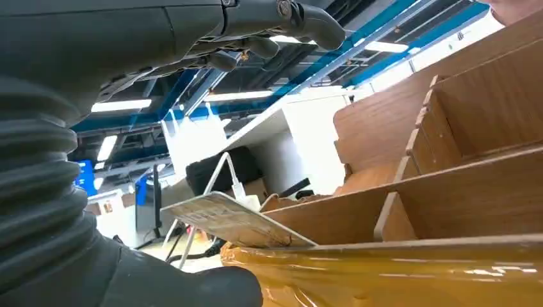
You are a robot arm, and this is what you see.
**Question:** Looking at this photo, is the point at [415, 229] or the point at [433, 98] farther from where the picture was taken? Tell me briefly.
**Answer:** The point at [433, 98] sits farther back.

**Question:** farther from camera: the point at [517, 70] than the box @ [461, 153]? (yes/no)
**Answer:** no

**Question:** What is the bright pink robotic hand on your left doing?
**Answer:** The hand is dark grey, not pink; it's held open.

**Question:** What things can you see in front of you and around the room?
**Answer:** A dark robotic hand, wooden compartments, shiny brown tape, ceiling lights and blue beams.

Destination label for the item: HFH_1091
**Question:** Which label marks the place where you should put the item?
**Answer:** The item should go to the place labelled HFH_1091.

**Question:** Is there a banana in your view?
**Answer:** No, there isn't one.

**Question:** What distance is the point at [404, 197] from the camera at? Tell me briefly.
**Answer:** About 10.1 centimeters.

